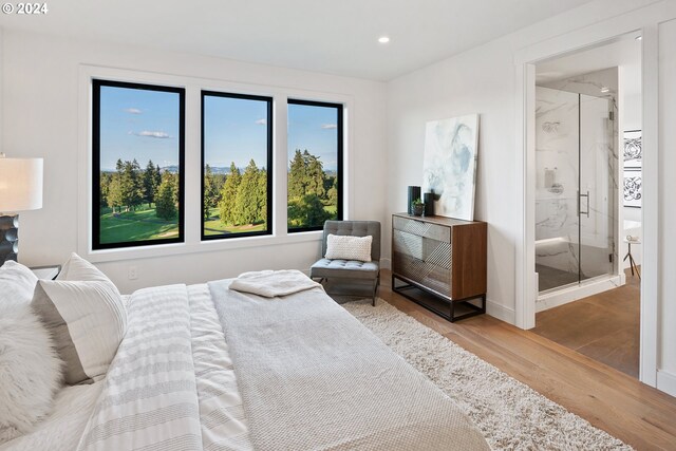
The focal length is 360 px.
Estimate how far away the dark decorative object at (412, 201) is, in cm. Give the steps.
Opposite edges: (413, 185), (413, 214)
Actual span ≈ 32.0 cm
Apparent span = 214 - 185 = 29 px
Distance from the camera = focal length × actual span / apparent span = 360 × 32.0 / 29 = 397.2 cm
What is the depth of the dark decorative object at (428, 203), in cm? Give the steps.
Opposite edges: (429, 192), (428, 216)
Actual span ≈ 26.3 cm
Apparent span = √((429 - 428)² + (216 - 192)²) = 24 px
Distance from the camera = focal length × actual span / apparent span = 360 × 26.3 / 24 = 394.5 cm
